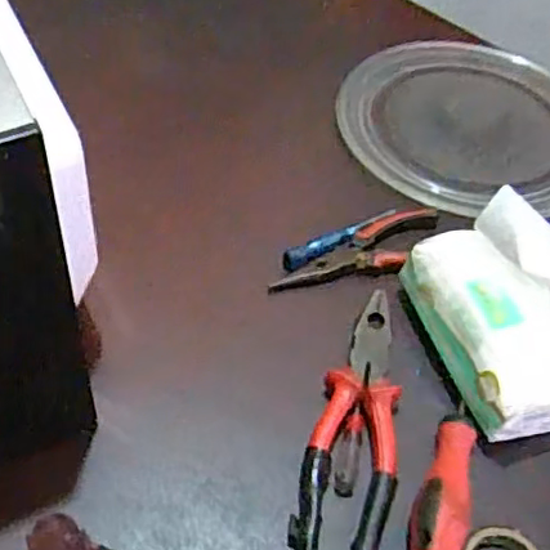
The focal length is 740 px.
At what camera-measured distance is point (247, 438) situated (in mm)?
487

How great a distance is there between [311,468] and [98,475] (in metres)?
0.133

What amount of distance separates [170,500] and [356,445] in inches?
4.83

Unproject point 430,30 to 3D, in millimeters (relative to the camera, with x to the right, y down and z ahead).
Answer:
(168, -265, 825)

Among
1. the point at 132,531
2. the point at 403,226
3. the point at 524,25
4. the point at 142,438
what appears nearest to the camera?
the point at 132,531

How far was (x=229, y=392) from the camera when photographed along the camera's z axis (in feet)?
1.667

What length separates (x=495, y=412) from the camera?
469mm

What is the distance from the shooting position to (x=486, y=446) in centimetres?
49.3

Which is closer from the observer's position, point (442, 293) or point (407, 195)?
point (442, 293)

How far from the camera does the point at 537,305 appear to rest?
488 millimetres

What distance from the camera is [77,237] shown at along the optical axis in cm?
43.8

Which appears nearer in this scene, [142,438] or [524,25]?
[142,438]

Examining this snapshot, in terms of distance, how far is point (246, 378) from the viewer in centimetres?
51.5

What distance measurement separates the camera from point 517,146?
70.1 cm

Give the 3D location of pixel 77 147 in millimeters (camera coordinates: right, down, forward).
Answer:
(-112, -73, 418)

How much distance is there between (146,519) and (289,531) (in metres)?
0.087

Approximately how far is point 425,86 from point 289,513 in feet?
1.534

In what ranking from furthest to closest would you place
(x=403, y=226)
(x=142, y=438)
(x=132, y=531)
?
(x=403, y=226) → (x=142, y=438) → (x=132, y=531)

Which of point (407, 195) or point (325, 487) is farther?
point (407, 195)

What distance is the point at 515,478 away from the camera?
485 millimetres

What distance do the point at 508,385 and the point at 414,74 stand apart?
395 mm

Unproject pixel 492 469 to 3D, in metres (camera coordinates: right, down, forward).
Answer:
(0.141, 0.126, 0.485)

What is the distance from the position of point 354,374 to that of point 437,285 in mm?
88
